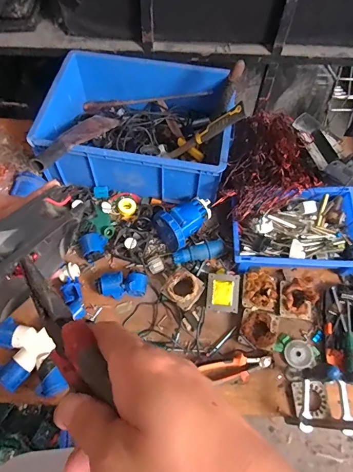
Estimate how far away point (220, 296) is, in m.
0.803
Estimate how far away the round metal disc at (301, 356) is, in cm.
79.7
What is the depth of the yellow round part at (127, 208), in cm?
93.9
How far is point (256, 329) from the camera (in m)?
0.785
